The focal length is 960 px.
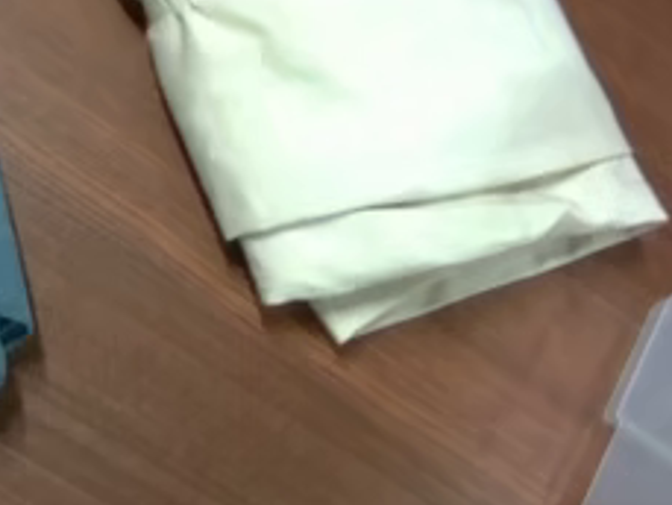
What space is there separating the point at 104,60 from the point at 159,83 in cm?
2.7

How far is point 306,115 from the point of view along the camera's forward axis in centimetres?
37.2

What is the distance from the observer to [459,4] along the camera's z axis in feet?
1.339

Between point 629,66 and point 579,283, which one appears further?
point 629,66

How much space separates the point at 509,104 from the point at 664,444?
0.468 feet

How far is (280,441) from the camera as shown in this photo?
1.235 feet

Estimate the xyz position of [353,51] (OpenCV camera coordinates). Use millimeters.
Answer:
(5, -77, 384)

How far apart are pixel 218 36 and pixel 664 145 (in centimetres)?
22.7

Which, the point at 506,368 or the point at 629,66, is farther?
the point at 629,66

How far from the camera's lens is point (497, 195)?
1.305ft

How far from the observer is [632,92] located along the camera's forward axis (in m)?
0.488

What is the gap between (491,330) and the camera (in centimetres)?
42.5

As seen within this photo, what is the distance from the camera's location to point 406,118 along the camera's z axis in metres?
0.384

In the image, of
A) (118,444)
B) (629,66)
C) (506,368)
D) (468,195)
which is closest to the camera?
(118,444)

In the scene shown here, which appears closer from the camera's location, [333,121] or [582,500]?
[333,121]

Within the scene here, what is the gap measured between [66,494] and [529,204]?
0.213m

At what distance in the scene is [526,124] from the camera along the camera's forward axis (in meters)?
0.406

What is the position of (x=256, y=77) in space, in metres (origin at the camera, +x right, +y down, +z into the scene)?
(-0.031, -0.067, 0.371)

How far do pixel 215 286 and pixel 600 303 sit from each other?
0.568 feet

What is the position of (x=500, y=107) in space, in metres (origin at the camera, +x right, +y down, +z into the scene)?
(0.062, -0.057, 0.402)

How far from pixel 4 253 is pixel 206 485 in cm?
11.9

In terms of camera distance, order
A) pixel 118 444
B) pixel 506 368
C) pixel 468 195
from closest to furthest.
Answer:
pixel 118 444
pixel 468 195
pixel 506 368

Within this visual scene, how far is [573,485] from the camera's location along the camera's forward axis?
0.420 metres
